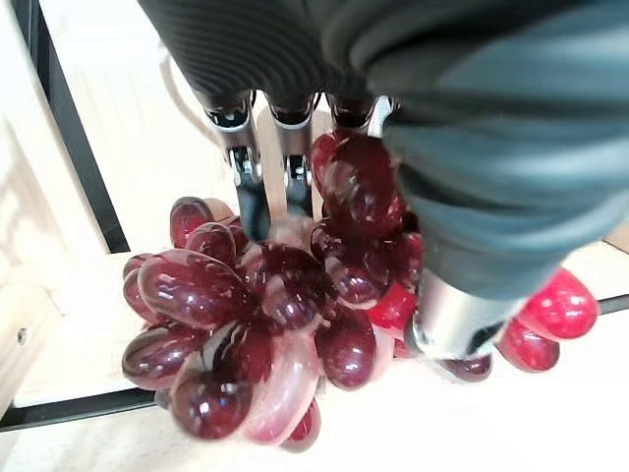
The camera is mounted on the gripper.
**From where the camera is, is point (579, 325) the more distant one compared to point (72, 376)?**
Nope

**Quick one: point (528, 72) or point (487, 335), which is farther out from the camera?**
point (487, 335)

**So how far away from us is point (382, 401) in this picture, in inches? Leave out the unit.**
5.2

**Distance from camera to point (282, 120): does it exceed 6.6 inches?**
Nope

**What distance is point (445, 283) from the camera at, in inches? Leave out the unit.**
2.7

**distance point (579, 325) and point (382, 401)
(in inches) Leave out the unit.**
3.0

